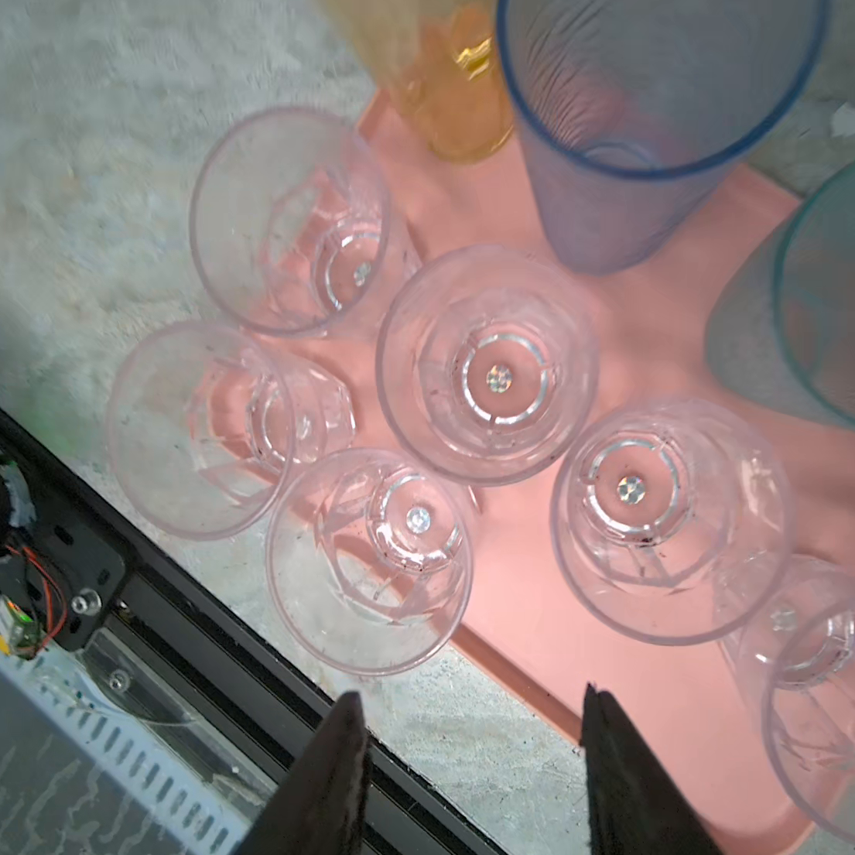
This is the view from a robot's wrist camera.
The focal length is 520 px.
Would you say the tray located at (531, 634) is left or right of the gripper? right
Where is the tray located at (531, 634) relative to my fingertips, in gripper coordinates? right: 3.5 cm; down: 13.4 cm; forward: 14.4 cm
